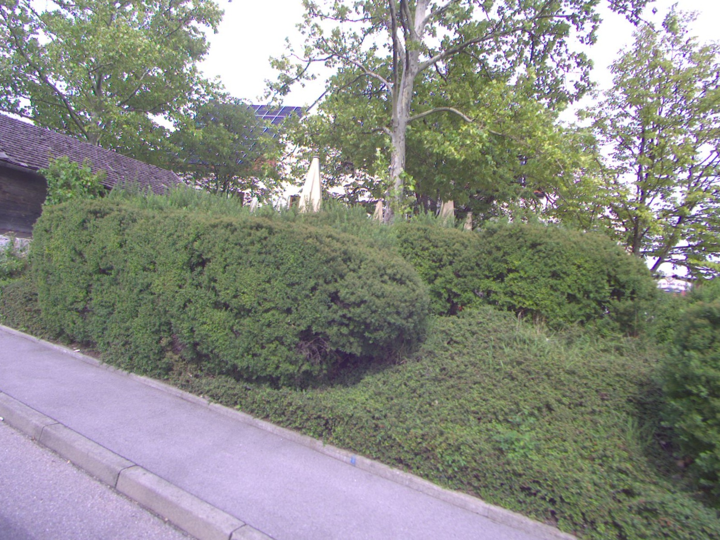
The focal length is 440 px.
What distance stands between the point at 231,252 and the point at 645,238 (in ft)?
45.0

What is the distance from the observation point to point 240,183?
24.6 m

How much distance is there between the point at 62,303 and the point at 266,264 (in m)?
3.25

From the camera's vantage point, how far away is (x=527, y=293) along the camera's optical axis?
4.62 m

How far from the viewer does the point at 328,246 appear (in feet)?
11.9

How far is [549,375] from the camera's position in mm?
3513

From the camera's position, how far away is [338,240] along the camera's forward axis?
12.4 ft

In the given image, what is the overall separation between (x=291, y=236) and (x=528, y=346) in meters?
2.26

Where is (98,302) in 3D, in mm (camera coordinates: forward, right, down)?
(5082, -2953, 351)

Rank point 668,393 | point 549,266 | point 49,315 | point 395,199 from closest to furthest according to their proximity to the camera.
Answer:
1. point 668,393
2. point 549,266
3. point 49,315
4. point 395,199

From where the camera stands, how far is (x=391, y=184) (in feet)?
29.4

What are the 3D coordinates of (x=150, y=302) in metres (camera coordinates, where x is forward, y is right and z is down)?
(4.58, -2.13, 0.32)

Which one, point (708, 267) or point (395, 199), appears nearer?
point (395, 199)

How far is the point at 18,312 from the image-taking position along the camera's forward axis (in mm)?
6171

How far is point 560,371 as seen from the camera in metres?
3.52

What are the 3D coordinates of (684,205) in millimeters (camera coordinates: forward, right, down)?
(11506, 8526, -1630)

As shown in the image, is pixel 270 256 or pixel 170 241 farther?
pixel 170 241

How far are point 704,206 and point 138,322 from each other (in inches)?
494

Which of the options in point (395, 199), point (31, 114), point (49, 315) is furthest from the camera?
point (31, 114)

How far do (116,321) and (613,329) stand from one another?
5.18 metres

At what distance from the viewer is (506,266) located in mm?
4746

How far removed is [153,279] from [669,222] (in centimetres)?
1131

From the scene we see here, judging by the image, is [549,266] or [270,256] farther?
[549,266]
